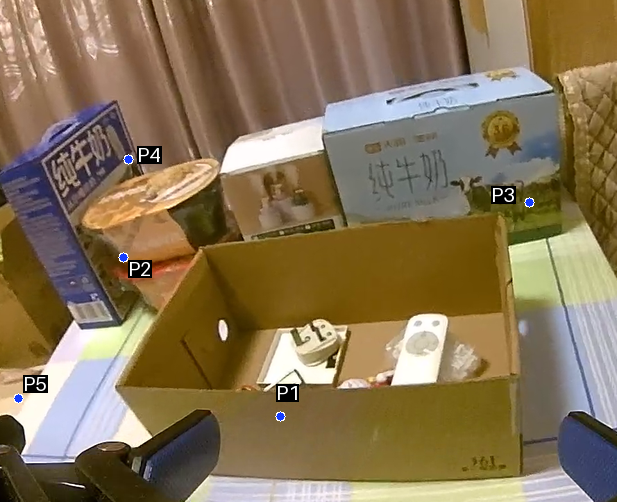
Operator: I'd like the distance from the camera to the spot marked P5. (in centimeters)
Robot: about 114.1 cm
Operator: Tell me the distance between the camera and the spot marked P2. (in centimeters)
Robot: about 65.9 cm
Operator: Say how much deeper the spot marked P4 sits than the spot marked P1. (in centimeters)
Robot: about 42.4 cm
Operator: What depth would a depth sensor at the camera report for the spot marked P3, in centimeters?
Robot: about 59.2 cm
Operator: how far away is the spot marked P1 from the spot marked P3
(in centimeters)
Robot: about 40.8 cm
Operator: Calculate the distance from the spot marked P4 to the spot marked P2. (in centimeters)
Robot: about 21.7 cm
